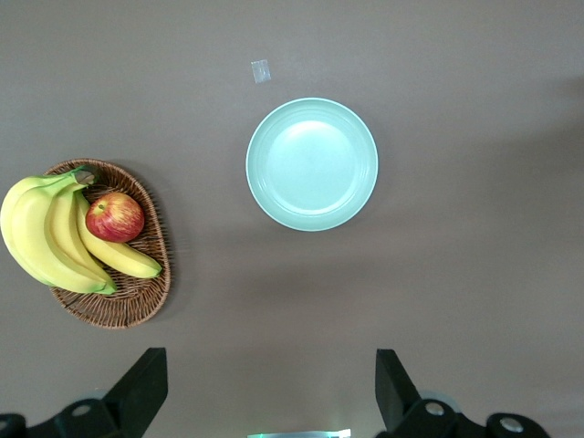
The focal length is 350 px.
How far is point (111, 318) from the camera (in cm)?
59.0
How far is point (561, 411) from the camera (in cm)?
63.7
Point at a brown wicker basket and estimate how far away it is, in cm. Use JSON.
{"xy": [137, 300], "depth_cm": 59.3}
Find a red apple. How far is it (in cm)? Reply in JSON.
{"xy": [114, 219], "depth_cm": 50.4}
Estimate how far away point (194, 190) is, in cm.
56.2
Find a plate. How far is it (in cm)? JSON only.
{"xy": [311, 161], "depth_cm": 54.5}
